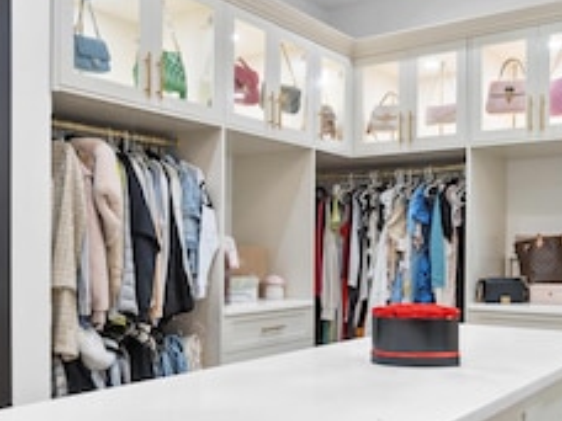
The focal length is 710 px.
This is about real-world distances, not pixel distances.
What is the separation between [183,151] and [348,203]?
4.04 feet

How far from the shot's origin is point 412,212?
13.2 ft

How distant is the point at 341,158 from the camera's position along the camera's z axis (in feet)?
14.3

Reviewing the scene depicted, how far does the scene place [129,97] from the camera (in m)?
2.89

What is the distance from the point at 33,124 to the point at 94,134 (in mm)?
693

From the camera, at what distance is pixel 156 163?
319 centimetres

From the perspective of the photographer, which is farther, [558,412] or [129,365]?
[129,365]

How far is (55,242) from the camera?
2.71m

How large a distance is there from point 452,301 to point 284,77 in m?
1.56

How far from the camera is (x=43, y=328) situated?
100 inches

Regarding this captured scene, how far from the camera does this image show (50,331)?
2.61m

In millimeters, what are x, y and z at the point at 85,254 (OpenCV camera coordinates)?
(-751, 177, 2772)

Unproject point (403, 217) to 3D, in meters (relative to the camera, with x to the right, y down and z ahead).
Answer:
(0.73, 0.05, 4.13)

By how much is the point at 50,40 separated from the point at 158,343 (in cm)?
138

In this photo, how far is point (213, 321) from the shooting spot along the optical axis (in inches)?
133

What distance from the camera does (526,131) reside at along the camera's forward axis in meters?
3.66

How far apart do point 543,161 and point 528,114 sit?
0.54 meters

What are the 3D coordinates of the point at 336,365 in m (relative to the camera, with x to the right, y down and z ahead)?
(0.14, 0.39, 1.76)

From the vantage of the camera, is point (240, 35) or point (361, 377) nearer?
point (361, 377)

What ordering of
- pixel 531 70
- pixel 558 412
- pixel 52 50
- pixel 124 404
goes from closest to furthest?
pixel 124 404 < pixel 558 412 < pixel 52 50 < pixel 531 70

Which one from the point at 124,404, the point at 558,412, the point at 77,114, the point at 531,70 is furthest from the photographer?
the point at 531,70

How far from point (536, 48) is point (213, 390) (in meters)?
2.92
